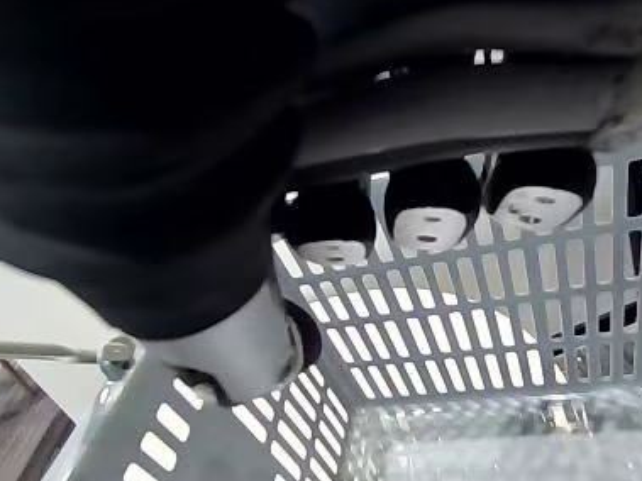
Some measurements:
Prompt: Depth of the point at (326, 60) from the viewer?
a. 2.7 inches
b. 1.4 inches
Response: a. 2.7 inches

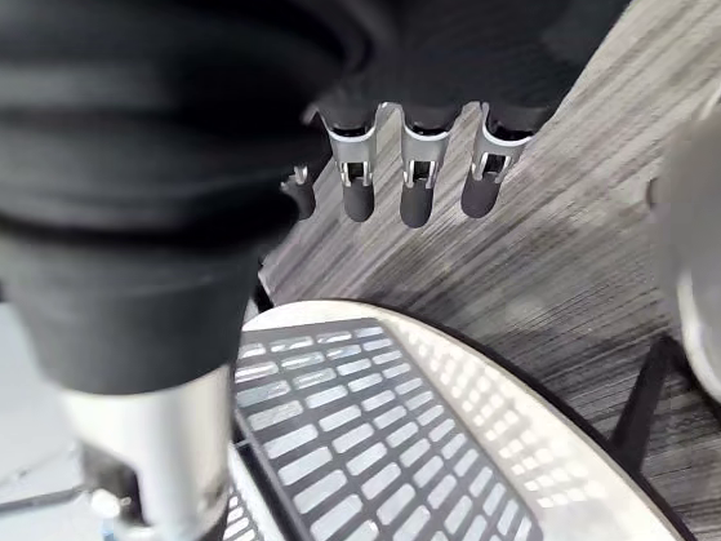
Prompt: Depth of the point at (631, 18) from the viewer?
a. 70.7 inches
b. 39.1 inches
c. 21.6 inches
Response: c. 21.6 inches

